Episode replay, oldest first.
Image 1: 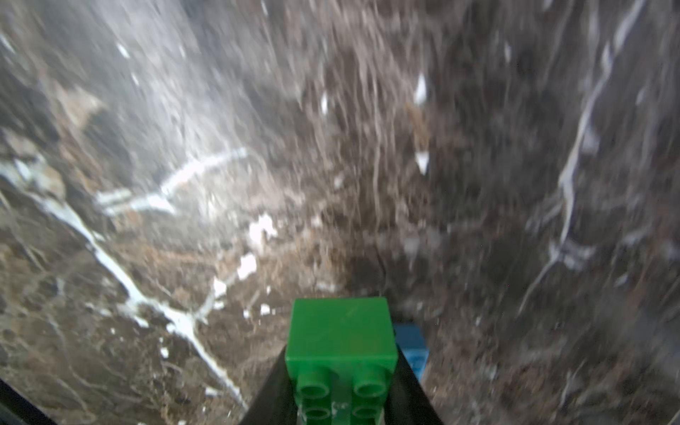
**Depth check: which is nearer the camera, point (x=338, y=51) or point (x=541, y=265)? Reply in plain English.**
Of point (x=338, y=51) and point (x=541, y=265), the camera is closer to point (x=338, y=51).

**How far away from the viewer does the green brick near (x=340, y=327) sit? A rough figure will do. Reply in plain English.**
Seen from the camera, the green brick near (x=340, y=327) lies at a depth of 0.07 m.

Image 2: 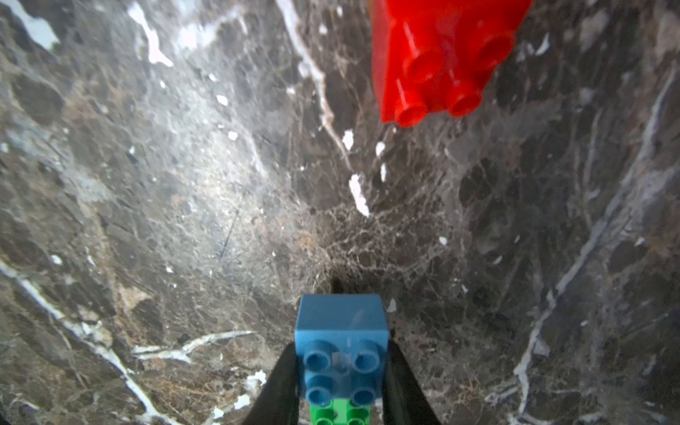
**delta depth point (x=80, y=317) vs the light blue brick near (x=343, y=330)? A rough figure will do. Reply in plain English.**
The extra depth of point (x=80, y=317) over the light blue brick near (x=343, y=330) is 0.05 m.

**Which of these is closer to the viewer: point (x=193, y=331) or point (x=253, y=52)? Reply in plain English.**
Between point (x=193, y=331) and point (x=253, y=52), the lens is nearest to point (x=253, y=52).

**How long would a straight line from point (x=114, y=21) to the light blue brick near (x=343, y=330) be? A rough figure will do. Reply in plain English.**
The distance from point (x=114, y=21) to the light blue brick near (x=343, y=330) is 0.13 m.

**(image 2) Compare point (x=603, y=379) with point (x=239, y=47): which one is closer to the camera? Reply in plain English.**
Of point (x=603, y=379) and point (x=239, y=47), the one in front from the camera's view is point (x=239, y=47).

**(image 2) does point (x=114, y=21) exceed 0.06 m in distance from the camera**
yes

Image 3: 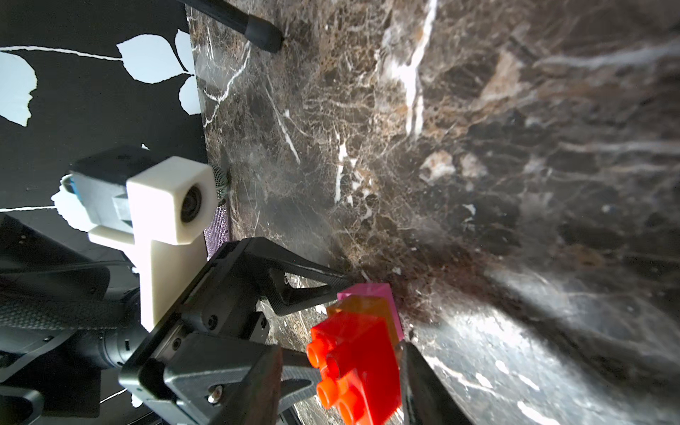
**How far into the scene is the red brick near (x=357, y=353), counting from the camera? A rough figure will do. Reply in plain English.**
The z-distance from the camera to the red brick near (x=357, y=353) is 0.10 m.

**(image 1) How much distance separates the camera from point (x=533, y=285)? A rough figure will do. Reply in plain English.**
From the lens, point (x=533, y=285) is about 0.15 m away.

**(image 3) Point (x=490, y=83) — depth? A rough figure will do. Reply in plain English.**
As far as I can tell, point (x=490, y=83) is 0.09 m from the camera.

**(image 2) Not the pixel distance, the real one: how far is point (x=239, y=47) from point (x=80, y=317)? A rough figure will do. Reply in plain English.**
Straight-line distance, point (x=239, y=47) to point (x=80, y=317): 0.15 m.

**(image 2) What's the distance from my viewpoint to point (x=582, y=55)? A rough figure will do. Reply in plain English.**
The range from the camera to point (x=582, y=55) is 0.09 m.

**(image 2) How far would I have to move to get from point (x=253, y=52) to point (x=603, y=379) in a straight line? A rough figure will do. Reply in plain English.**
A straight line from point (x=253, y=52) to point (x=603, y=379) would be 0.25 m long.

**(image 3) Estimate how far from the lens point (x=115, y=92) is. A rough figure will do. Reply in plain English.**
Point (x=115, y=92) has a depth from the camera of 0.42 m.

